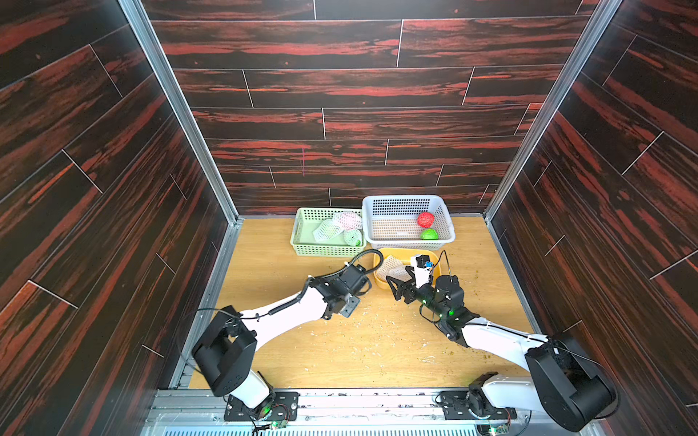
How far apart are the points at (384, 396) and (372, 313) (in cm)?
25.4
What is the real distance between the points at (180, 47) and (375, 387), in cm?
112.8
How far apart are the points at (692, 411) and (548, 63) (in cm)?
89.5
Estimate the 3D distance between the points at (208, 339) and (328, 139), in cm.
74.2
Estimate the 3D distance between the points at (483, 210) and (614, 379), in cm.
76.0
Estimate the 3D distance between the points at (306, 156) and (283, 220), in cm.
34.6
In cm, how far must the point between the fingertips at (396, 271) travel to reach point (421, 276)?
12.0
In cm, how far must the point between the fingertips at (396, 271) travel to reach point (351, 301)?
18.0
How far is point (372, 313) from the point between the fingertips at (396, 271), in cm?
18.8
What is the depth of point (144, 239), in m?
0.718
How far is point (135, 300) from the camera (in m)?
0.691
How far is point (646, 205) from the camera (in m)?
0.592
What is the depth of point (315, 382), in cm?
80.0
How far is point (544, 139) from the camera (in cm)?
91.8
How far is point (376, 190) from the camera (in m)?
1.156
